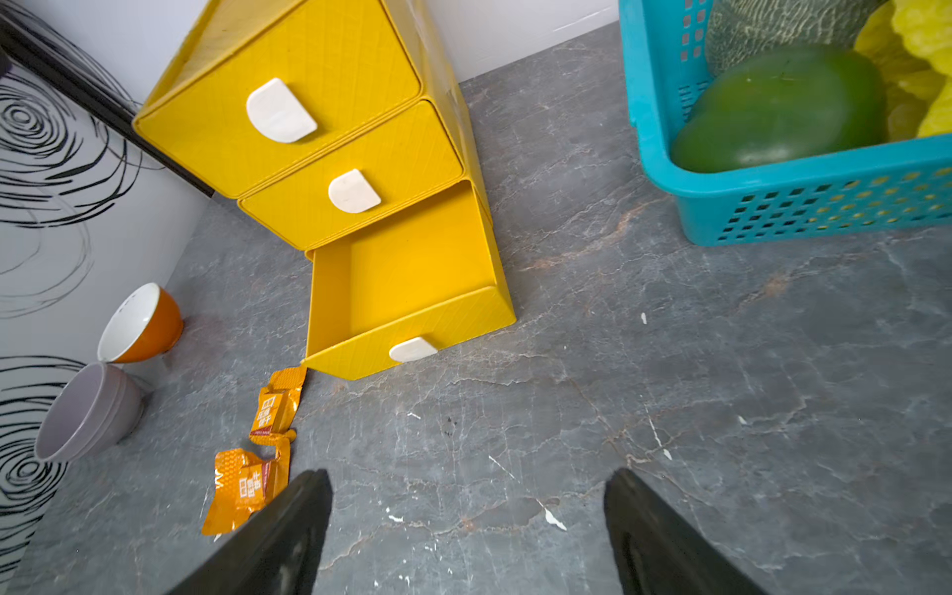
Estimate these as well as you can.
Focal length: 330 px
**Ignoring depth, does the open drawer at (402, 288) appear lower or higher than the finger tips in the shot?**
higher

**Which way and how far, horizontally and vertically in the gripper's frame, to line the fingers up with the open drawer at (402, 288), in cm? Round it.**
7 centimeters to the left, then 7 centimeters down

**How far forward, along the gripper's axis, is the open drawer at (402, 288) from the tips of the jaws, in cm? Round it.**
27 centimeters

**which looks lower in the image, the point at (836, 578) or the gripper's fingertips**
the point at (836, 578)

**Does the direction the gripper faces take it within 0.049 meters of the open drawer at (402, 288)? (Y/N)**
N

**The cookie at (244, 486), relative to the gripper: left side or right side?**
left

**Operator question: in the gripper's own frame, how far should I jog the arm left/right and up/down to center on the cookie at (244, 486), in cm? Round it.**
21 centimeters to the left, then 20 centimeters down

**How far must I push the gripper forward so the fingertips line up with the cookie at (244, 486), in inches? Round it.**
6 inches

